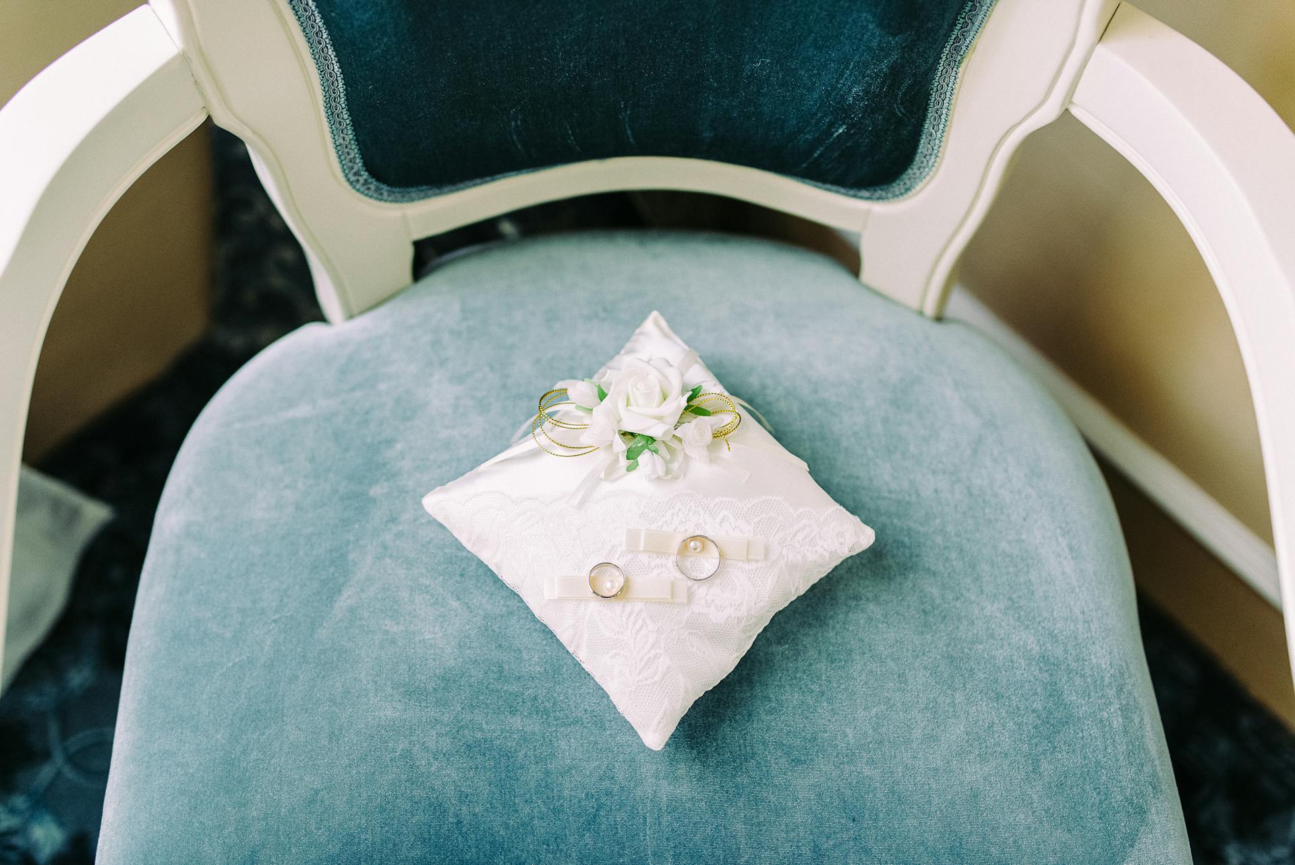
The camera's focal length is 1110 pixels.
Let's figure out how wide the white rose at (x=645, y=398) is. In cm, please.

4.5 centimeters

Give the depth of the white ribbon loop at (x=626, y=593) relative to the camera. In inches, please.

20.4 inches

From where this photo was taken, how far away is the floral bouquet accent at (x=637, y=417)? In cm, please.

53.1 centimeters

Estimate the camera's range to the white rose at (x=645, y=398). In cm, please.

53.6 centimeters

